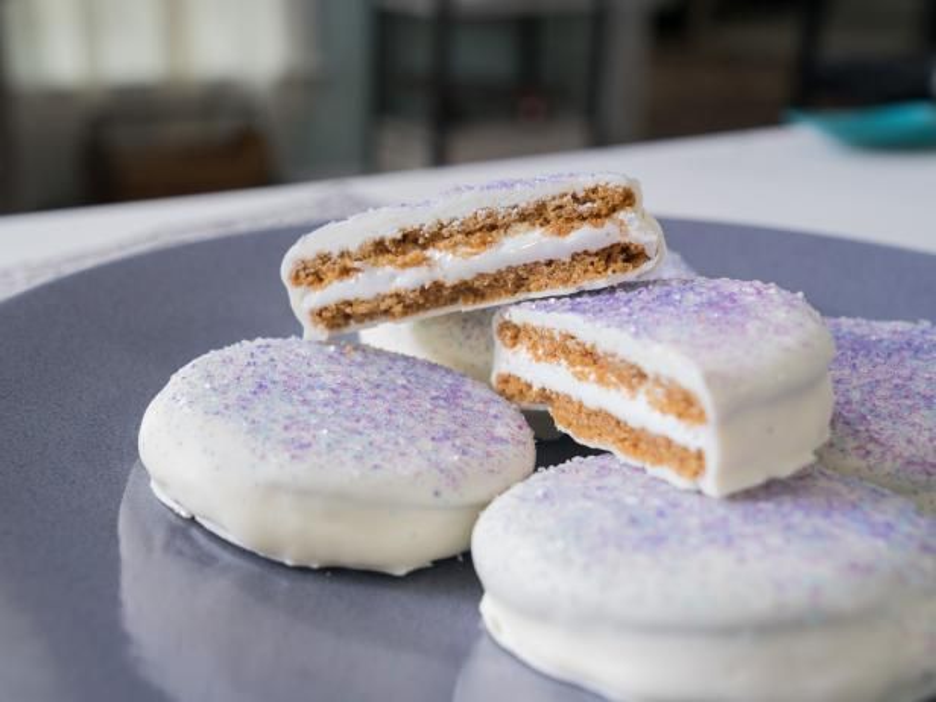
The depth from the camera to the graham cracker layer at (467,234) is 34.5 cm.
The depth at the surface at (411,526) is 29.2 cm.
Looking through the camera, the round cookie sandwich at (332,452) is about 29.6 cm away.
